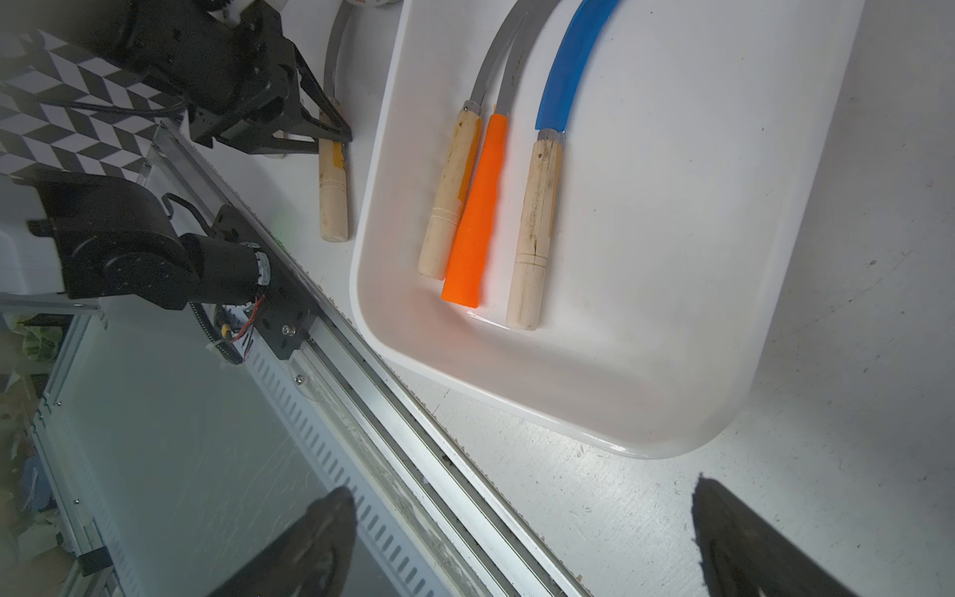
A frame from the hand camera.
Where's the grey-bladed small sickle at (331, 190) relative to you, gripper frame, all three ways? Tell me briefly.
The move is 16.0 cm to the left, 4.0 cm up and 26.7 cm forward.
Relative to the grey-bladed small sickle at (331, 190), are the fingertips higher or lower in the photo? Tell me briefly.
The fingertips are lower in the photo.
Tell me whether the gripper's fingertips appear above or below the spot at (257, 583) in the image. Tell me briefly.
The gripper's fingertips appear above the spot at (257, 583) in the image.
